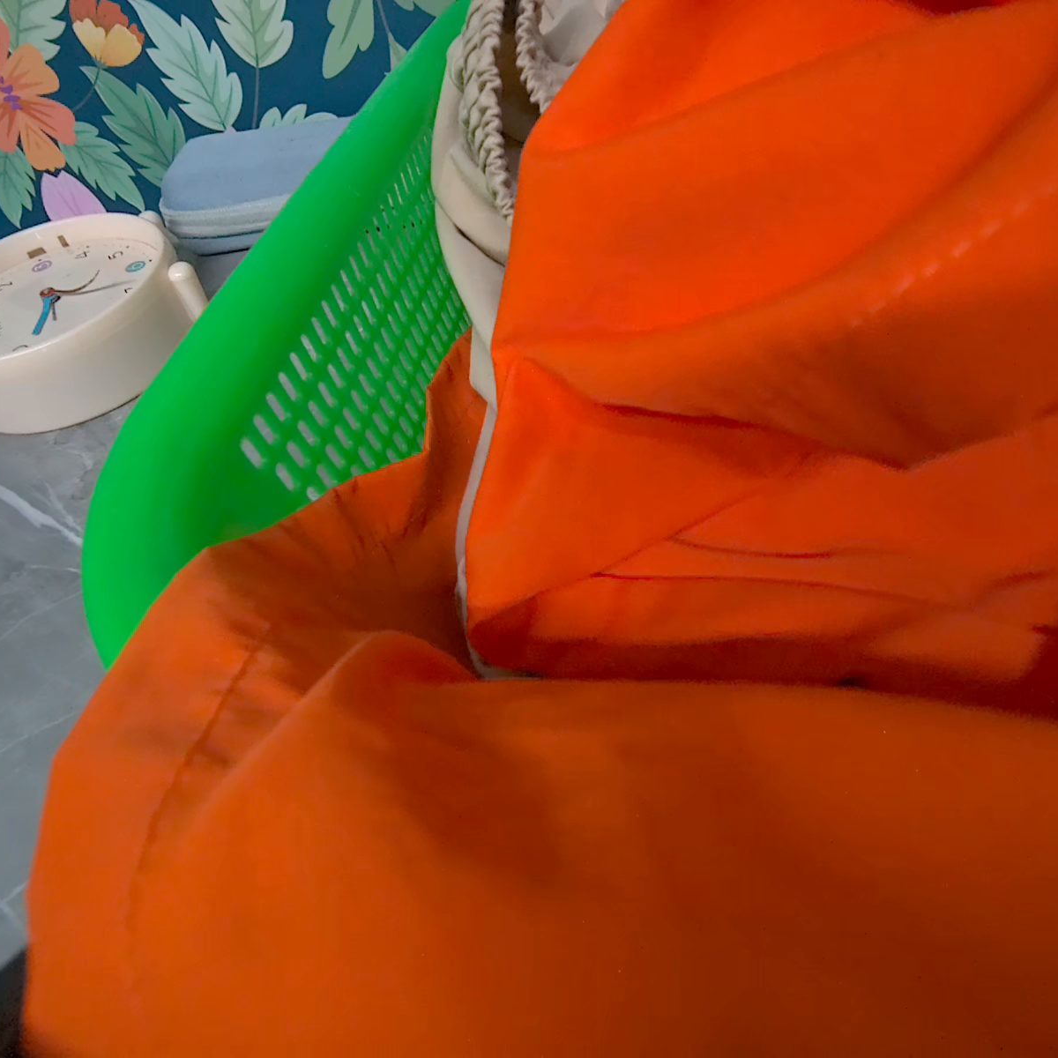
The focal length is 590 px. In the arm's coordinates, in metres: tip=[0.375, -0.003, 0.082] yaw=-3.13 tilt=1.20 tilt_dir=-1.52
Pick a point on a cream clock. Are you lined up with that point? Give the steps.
Cream clock: pixel (40, 323)
Going straight down, the gripper lands at: (520, 928)
Gap right in the image ≈ -0.218 m
Gap up in the image ≈ 0.229 m
Image right, in the arm's axes = (cos(yaw), sin(yaw)) = (cos(-3.13), sin(-3.13)) = (-1.000, -0.012)
Image up, in the arm's axes = (-sin(yaw), cos(yaw)) = (0.012, -1.000)
Move = gap right · image right + gap up · image up = -0.218 · (-1.000, -0.012) + 0.229 · (0.012, -1.000) = (0.221, -0.226) m
Goal = tip + move = (0.375, -0.003) + (0.221, -0.226) = (0.596, -0.229) m
Distance to move = √(0.221² + (-0.226)²) = 0.316 m
Lined up (within 0.02 m)? 0.316 ≥ 0.02, so no
